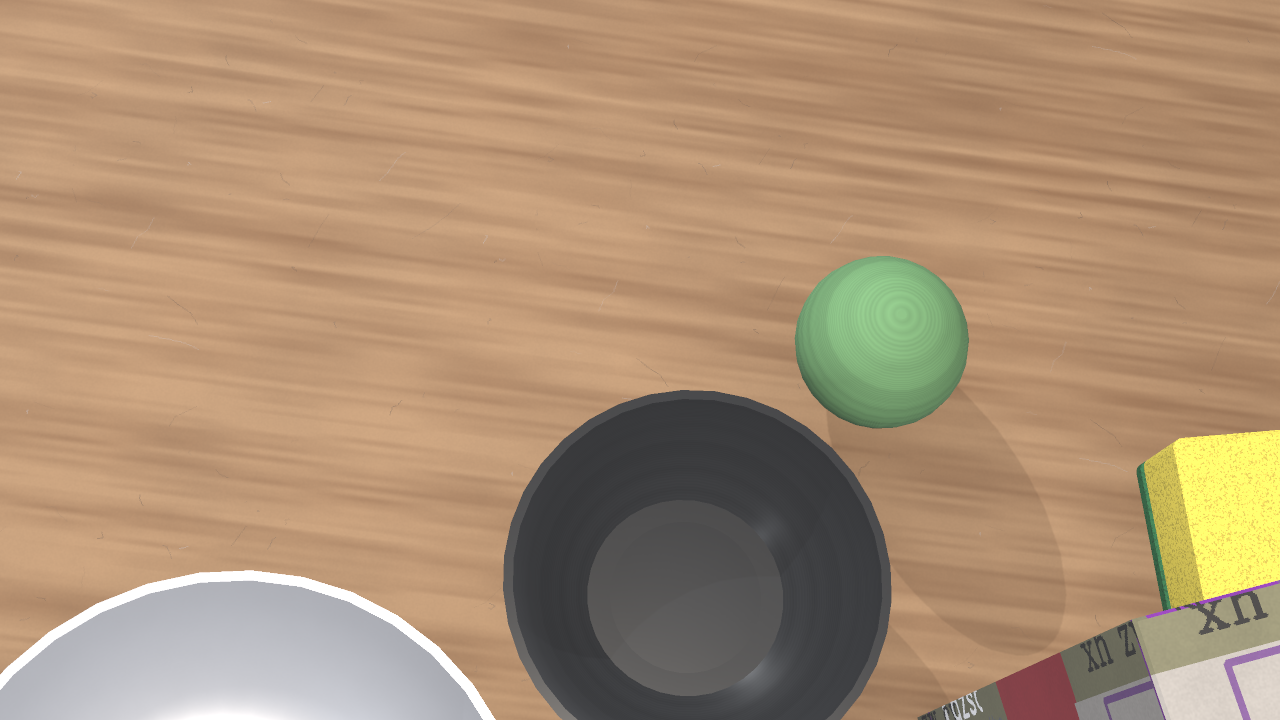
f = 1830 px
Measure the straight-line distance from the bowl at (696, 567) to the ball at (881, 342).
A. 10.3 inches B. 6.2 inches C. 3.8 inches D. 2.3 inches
C. 3.8 inches
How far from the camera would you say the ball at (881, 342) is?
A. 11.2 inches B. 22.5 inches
B. 22.5 inches
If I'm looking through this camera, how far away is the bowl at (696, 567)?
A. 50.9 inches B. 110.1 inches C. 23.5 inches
C. 23.5 inches
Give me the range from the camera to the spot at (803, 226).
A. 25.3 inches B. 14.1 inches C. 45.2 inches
A. 25.3 inches
